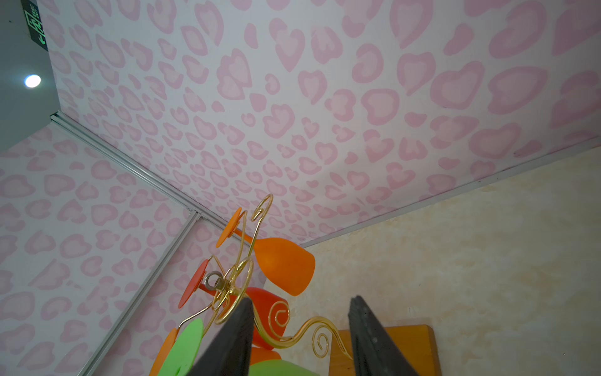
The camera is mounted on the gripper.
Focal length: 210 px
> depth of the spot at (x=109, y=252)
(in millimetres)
Roughly 710 millimetres from the viewpoint.
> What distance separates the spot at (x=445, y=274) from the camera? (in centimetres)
That's 37.9 centimetres.
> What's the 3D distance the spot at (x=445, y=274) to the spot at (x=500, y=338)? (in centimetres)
I'd say 10.6 centimetres.
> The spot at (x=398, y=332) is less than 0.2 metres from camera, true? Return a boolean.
False
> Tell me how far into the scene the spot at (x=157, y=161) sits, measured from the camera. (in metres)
Roughly 0.782 metres.
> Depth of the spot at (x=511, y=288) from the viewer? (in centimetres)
Its depth is about 30.2 centimetres.
